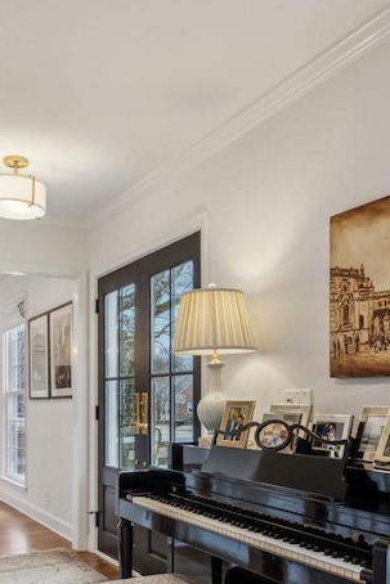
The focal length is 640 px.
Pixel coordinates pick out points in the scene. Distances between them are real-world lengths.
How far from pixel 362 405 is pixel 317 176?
3.05 ft

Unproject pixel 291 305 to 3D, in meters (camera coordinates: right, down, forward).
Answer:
(0.39, 0.07, 2.69)

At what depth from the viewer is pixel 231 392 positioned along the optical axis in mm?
3013

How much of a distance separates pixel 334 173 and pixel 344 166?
0.18ft

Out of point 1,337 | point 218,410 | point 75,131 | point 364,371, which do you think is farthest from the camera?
point 1,337

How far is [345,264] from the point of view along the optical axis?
2406 mm

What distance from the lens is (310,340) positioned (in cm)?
257

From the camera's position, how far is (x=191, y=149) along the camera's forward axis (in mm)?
3455

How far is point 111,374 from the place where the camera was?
4.36 meters

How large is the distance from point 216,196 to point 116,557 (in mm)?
2510

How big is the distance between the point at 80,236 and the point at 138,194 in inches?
37.2

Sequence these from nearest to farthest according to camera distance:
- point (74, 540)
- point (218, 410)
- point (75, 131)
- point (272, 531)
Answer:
point (272, 531) < point (218, 410) < point (75, 131) < point (74, 540)

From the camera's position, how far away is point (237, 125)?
3131 millimetres

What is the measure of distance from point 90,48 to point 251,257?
1.08 meters

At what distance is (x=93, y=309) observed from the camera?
4699 millimetres

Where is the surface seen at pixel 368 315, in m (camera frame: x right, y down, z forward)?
(0.60, 0.09, 2.28)

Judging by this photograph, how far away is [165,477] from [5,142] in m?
1.92

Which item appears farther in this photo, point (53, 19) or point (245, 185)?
point (245, 185)

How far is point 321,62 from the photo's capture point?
2.63 m

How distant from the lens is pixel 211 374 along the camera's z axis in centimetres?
300

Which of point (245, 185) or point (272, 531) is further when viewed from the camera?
point (245, 185)

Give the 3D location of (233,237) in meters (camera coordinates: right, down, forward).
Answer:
(0.18, -0.24, 3.11)

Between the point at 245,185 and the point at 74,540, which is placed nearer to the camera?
the point at 245,185
